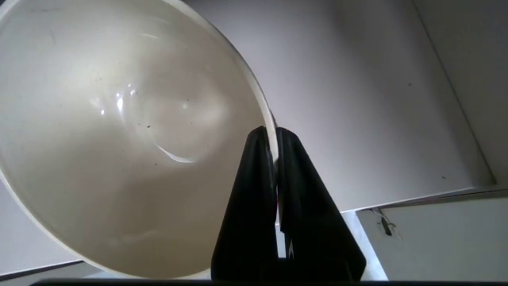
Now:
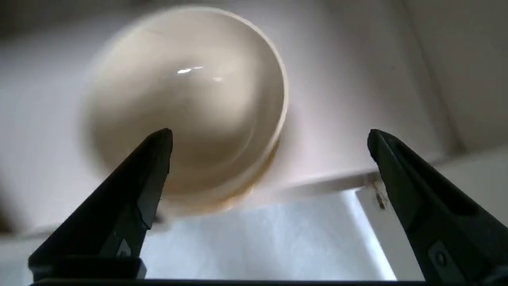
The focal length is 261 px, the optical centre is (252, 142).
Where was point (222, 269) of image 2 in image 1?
out of view
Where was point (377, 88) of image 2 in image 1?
[391, 109]
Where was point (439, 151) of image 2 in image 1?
[465, 182]
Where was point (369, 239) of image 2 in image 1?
[370, 260]
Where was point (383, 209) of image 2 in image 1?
[390, 234]
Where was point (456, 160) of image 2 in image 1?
[488, 194]
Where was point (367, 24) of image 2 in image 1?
[376, 35]
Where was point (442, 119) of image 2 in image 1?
[467, 145]
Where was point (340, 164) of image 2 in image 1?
[351, 199]
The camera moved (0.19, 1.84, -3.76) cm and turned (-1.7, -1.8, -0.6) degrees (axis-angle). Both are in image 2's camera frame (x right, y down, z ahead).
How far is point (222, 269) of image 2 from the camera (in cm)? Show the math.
Same point in image 1: out of view, so can't triangulate
Estimated depth ≈ 60.7 cm
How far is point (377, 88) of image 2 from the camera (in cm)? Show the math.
Same point in image 1: (391, 109)
Lens distortion: small
Corrected for the turn = (391, 109) rotated by (1.7, 1.8, 0.6) degrees = (403, 102)
Shift in x = 403 − 377 = 26 px
Pixels from centre = 403 − 252 = 151 px
Depth = (focal length × move right − pixels from centre × move ahead) / shift = (261 × 0.19 − 151 × (-3.76)) / 26 = (49.59 − (-567.76)) / 26 = 617.35 / 26 = 23.7 cm
